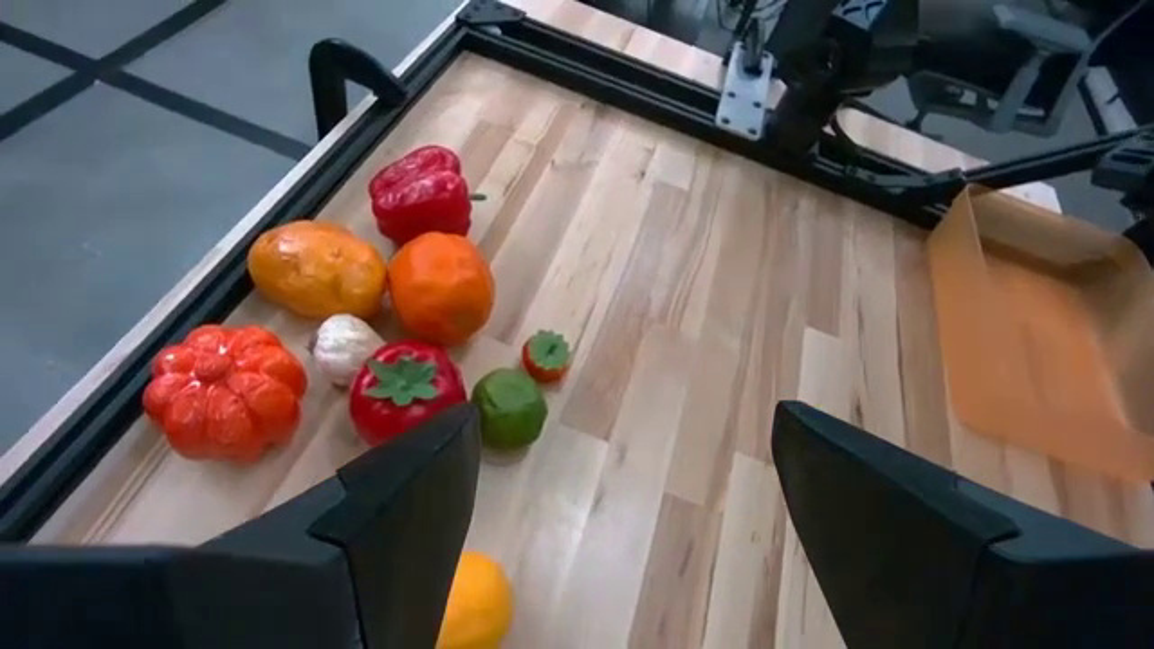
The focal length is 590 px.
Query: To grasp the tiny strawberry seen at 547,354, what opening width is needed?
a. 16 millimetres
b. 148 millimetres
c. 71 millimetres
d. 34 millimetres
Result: d
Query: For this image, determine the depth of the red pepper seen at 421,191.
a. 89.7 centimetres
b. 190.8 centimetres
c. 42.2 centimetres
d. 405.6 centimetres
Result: c
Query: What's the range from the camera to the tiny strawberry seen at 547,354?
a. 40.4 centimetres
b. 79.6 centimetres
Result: a
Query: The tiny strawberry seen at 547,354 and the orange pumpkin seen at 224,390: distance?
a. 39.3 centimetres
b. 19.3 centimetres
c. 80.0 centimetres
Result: b
